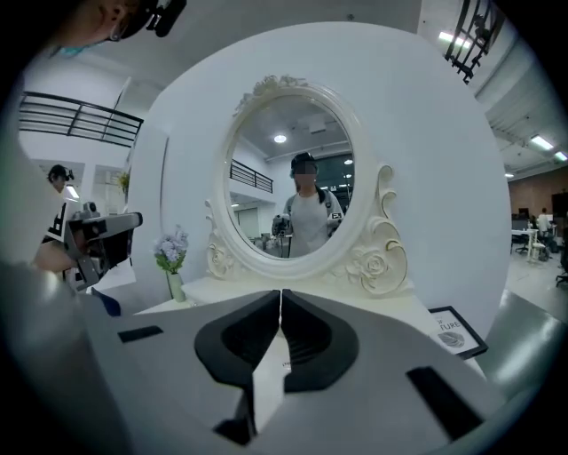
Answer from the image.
**What depth does the camera see the surface at (374, 141) at, in inches?**
About 10.5 inches

**Along the viewing direction, how far away is the surface at (370, 158), in inches?**
About 10.6 inches

**What distance separates the surface at (403, 177) from the camera, in inches?**
About 9.9 inches

**I want the depth gap: how far behind the surface at (361, 195) is the surface at (269, 269), in inches?**
About 3.6 inches

**Estimate depth: the surface at (264, 260). I need it in inches.**
About 15.7 inches

